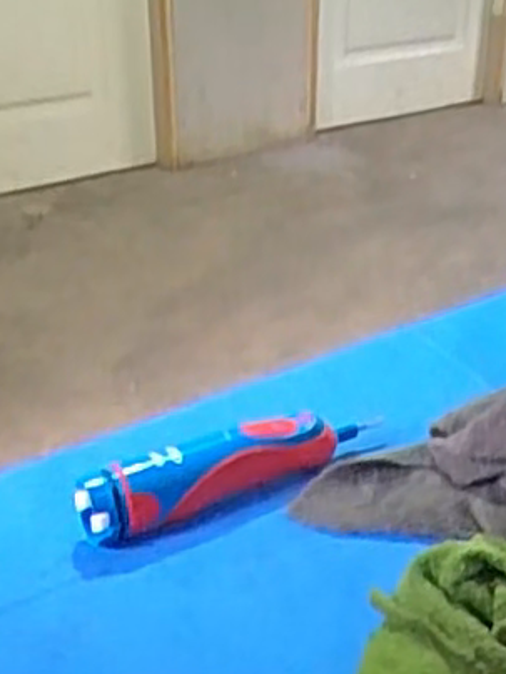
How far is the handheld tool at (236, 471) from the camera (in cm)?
50.0
